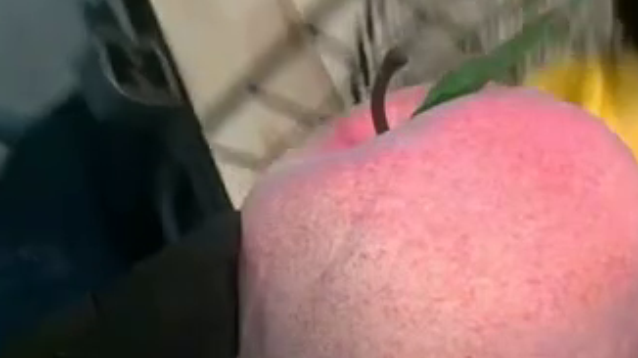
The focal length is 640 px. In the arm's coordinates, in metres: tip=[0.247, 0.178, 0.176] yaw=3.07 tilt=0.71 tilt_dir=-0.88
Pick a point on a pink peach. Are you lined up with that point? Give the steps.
Pink peach: pixel (455, 286)
Going straight down, the gripper lands at: (457, 232)
Offset right in the picture ≈ 0.012 m
Offset up in the picture ≈ -0.006 m
Picture right, in the arm's axes = (cos(yaw), sin(yaw)) = (cos(3.07), sin(3.07)) = (-0.997, 0.072)
Picture up, in the arm's axes = (-sin(yaw), cos(yaw)) = (-0.072, -0.997)
Move = offset right * picture right + offset up * picture up = 0.012 * (-0.997, 0.072) + (-0.006) * (-0.072, -0.997) = (-0.012, 0.007) m
Goal = tip + move = (0.247, 0.178) + (-0.012, 0.007) = (0.235, 0.185) m
Length of the move = sqrt((-0.012)^2 + 0.007^2) = 0.014 m
Lined up (within 0.02 m)? 0.014 < 0.02, so yes
